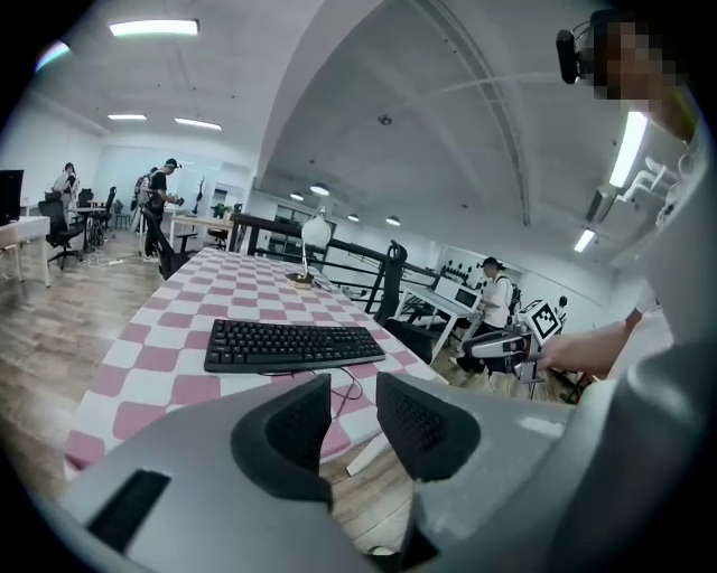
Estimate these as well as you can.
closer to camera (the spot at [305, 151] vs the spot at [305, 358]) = the spot at [305, 358]
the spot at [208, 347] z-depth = 26.1 centimeters
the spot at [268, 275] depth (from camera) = 82.5 centimeters
